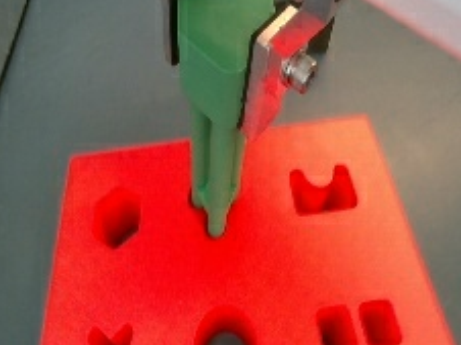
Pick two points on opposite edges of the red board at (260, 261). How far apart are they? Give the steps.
Real size ≈ 22.7 cm
Edge pixels: (56, 261), (421, 261)
Size in the image = 421 - 56 = 365 px
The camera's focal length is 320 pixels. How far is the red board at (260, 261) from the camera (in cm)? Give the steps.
Depth = focal length · real size / size in the image = 320 · 22.7 / 365 = 19.9 cm
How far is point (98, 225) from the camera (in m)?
0.226
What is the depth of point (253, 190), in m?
0.220
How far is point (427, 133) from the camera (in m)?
0.286
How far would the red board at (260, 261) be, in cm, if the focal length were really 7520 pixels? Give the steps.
Depth = focal length · real size / size in the image = 7520 · 22.7 / 365 = 467.7 cm
